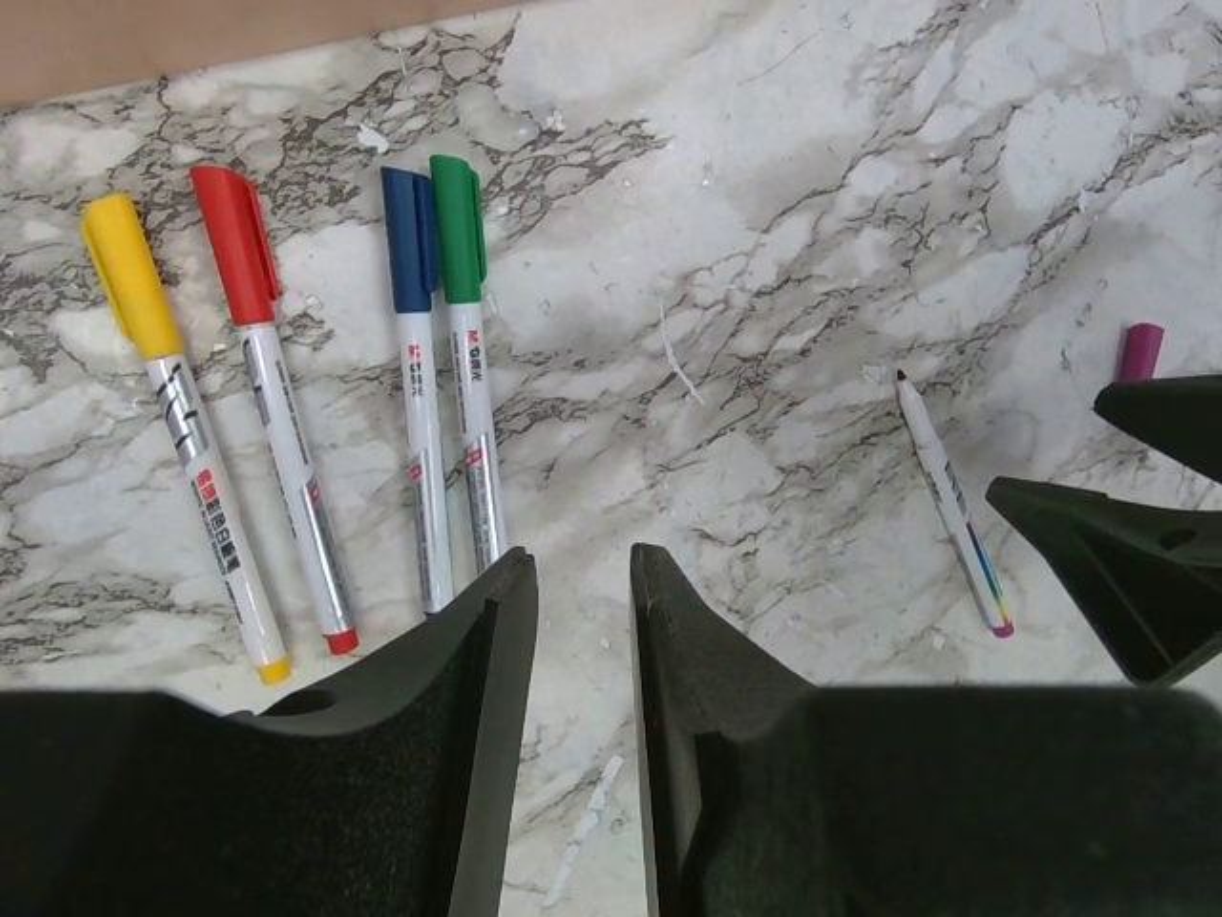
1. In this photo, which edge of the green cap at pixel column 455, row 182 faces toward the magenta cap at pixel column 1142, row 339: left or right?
Right.
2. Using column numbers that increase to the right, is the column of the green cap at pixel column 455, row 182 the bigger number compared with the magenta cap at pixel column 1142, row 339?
No.
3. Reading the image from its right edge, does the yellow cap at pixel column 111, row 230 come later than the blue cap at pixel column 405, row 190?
Yes.
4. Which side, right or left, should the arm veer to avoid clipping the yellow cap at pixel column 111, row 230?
Right.
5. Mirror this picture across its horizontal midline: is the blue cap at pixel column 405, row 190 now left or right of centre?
Left.
